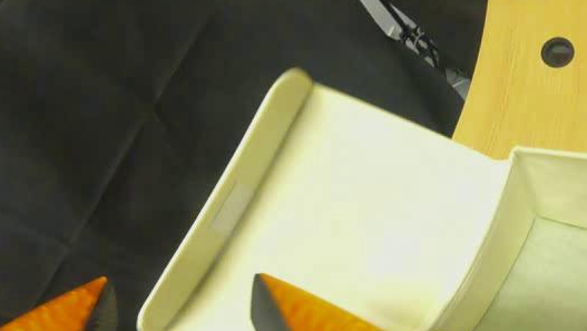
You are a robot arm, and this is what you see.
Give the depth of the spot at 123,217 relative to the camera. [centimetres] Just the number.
62.6
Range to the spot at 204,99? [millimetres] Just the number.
661
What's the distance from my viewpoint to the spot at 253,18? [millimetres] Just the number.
669
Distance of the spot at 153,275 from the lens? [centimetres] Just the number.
68.4
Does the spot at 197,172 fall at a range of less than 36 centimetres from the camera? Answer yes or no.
No.
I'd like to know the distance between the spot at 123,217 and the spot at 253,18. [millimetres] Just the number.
515
